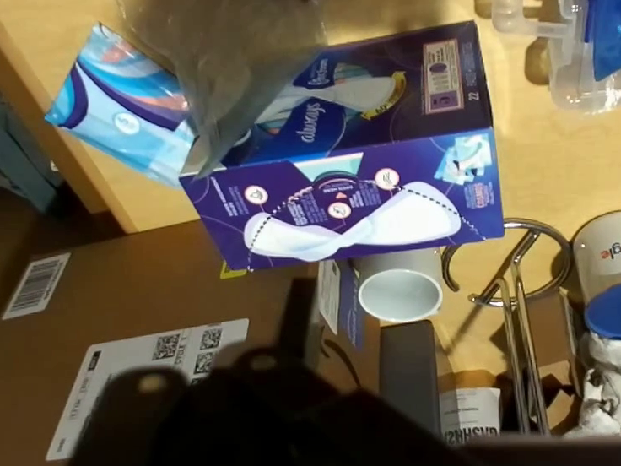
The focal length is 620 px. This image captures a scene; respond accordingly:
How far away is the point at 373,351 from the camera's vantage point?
26.22 inches

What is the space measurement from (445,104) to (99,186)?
0.380 meters

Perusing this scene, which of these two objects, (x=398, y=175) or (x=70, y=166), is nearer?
(x=398, y=175)

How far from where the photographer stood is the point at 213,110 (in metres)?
0.370

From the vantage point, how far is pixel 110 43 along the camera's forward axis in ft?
1.618

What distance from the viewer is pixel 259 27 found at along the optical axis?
40.7 centimetres

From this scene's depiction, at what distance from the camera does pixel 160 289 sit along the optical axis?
1.900ft

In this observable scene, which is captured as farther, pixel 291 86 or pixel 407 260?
pixel 407 260

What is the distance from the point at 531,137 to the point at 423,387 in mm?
292

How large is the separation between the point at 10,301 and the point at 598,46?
58.3 centimetres

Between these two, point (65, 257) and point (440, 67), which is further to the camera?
point (65, 257)

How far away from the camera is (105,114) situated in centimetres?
53.8

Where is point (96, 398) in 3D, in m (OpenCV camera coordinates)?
(-0.169, 0.131, 0.511)

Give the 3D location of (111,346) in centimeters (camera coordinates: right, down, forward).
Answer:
(-16.8, 9.7, 54.7)

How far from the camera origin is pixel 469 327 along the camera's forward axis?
728 mm

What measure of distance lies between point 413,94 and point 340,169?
70 mm

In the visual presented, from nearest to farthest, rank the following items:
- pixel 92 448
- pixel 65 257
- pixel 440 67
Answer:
pixel 92 448 < pixel 440 67 < pixel 65 257

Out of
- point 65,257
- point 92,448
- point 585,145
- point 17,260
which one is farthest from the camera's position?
point 17,260

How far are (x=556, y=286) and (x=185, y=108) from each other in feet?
1.377

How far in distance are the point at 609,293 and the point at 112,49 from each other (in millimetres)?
470

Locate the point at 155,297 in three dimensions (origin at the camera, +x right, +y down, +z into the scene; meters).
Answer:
(-0.138, 0.058, 0.572)

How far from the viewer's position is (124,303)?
22.92 inches

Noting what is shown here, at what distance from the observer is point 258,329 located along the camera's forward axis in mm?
500
